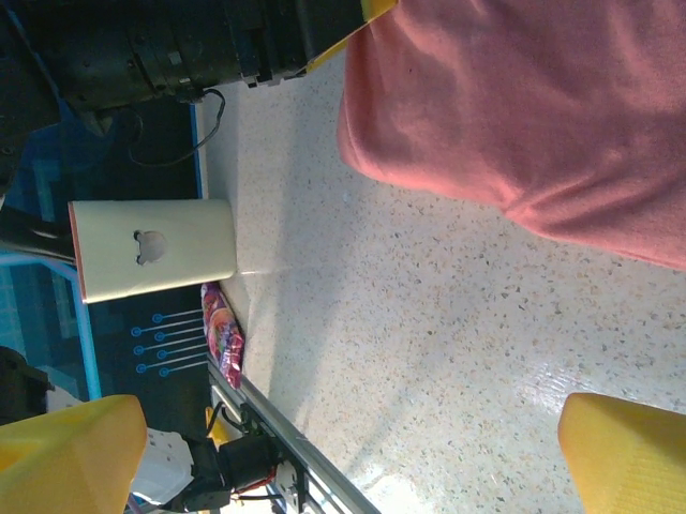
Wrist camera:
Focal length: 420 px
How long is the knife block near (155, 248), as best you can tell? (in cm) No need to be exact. 20 cm
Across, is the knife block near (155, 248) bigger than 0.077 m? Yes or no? Yes
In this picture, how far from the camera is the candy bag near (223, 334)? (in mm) 631 mm
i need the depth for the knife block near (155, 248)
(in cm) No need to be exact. 56 cm
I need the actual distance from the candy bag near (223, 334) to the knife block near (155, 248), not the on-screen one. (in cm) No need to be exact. 16 cm
